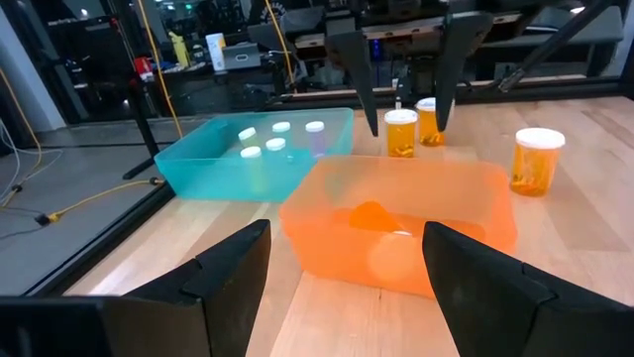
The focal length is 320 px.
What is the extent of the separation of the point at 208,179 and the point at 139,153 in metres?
3.24

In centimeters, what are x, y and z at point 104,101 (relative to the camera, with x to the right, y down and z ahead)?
(-250.0, -93.1, 368.8)

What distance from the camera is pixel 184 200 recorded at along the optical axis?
0.47 metres

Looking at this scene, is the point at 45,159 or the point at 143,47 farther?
the point at 45,159

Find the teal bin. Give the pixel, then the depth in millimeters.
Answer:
(214,163), 416 millimeters

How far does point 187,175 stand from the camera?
44.0cm

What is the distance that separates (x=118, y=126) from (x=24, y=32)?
1.27 metres

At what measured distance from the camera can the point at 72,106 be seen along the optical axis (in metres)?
3.70

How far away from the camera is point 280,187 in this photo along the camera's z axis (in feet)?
1.37

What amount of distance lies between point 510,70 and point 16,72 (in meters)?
4.68

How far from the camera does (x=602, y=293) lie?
253 millimetres

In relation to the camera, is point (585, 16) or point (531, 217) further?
point (585, 16)

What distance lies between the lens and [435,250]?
96 mm

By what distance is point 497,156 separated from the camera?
45.9cm

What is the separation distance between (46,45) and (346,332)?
4.62 m

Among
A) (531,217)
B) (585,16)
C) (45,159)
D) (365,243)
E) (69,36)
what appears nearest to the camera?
(365,243)

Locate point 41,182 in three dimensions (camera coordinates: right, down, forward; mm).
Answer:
(-2505, 10, 2850)

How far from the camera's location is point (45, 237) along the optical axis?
204.5cm

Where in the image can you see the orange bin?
(402, 230)
